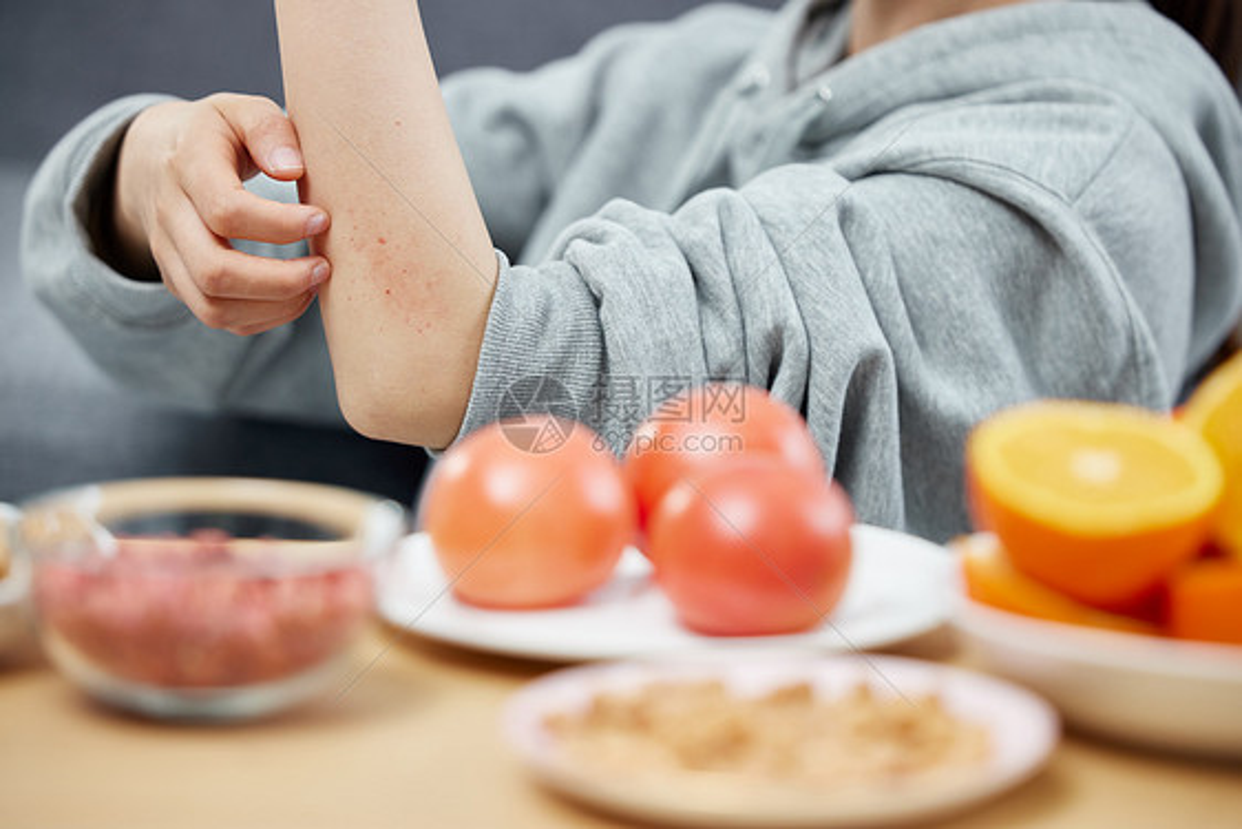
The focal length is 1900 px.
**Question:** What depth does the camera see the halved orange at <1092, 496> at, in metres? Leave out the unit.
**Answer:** 0.606

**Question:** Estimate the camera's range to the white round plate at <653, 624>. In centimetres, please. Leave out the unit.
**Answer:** 66.5

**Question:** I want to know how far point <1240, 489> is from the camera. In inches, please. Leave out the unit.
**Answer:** 23.9

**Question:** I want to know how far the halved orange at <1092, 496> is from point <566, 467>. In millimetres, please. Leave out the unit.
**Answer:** 193

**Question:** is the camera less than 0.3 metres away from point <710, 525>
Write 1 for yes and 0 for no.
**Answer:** 0

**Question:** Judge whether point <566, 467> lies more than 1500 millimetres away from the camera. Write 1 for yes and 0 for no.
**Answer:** 0

